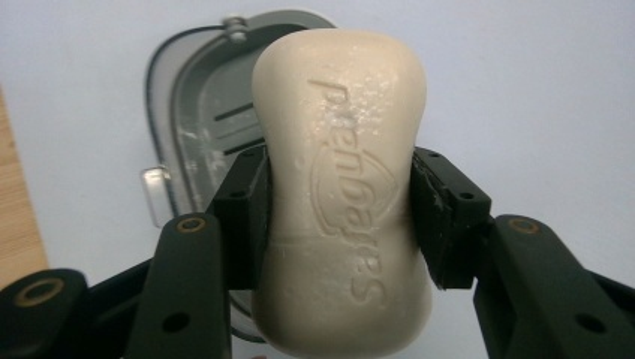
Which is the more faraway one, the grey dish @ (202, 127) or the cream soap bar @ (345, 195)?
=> the grey dish
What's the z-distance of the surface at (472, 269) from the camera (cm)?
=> around 7.5 cm
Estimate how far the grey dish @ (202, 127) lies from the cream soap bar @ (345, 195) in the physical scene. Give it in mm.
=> around 94 mm
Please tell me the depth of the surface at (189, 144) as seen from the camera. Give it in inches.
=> around 5.5 in
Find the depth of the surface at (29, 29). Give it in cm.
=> around 16.1 cm
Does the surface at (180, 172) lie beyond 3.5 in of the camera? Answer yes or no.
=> yes
